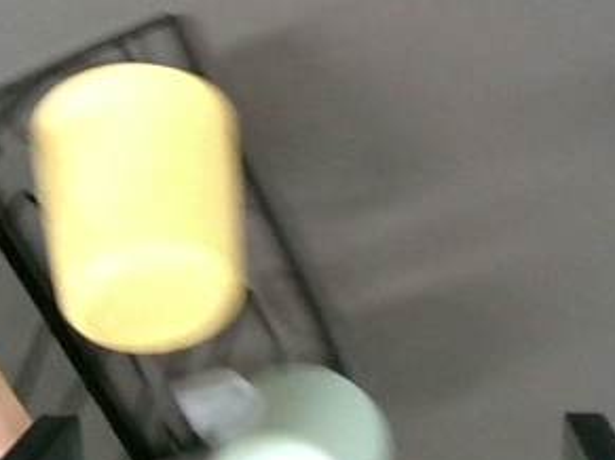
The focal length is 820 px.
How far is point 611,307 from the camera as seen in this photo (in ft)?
1.50

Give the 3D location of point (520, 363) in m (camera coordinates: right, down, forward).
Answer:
(0.123, 0.077, 0.472)

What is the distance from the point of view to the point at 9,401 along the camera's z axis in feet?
0.86

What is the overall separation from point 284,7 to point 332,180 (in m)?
0.09

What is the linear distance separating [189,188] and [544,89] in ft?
0.67

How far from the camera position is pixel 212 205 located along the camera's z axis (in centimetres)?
28.8

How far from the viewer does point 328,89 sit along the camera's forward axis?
1.314 feet

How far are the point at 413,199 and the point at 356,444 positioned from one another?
13.7cm

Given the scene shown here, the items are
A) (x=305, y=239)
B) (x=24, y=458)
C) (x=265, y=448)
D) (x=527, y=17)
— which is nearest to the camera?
(x=24, y=458)

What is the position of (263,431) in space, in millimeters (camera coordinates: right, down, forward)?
(-17, 78, 328)

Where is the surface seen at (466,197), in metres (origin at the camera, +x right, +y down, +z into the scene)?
(0.083, -0.018, 0.426)

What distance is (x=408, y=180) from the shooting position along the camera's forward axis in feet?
1.38

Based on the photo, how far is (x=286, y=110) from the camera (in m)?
0.41

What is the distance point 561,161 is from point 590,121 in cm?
2.6

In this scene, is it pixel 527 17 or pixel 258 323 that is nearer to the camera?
pixel 527 17

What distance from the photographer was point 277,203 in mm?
427

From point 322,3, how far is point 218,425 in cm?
19.9

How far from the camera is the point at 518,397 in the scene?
482mm

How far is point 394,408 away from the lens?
0.48m

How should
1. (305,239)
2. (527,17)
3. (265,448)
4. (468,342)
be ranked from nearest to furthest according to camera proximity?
(265,448)
(527,17)
(305,239)
(468,342)

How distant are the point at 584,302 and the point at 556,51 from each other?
0.482 ft

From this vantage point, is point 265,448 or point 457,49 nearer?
point 265,448

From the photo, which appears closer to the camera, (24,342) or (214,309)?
(214,309)
